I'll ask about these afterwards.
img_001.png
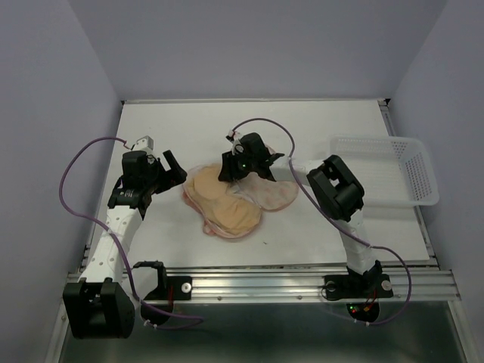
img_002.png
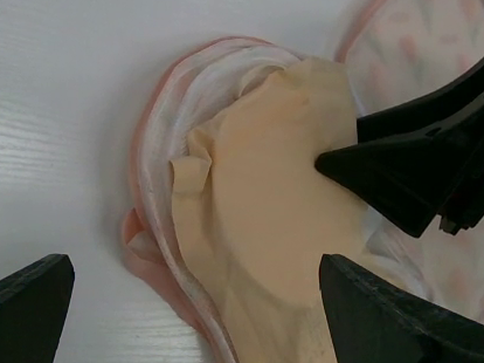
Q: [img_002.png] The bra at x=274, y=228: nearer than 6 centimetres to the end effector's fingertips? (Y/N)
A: N
